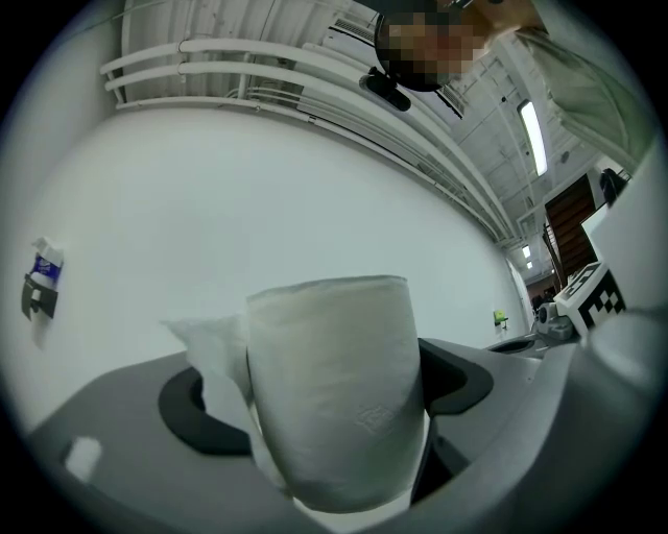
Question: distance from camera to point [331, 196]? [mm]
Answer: about 742 mm

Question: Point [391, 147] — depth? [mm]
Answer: about 1202 mm

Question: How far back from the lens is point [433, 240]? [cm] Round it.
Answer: about 104 cm

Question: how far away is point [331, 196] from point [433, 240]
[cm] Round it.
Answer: about 82 cm

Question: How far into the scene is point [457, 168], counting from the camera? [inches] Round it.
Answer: about 50 in

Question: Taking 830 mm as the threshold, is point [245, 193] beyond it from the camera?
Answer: no

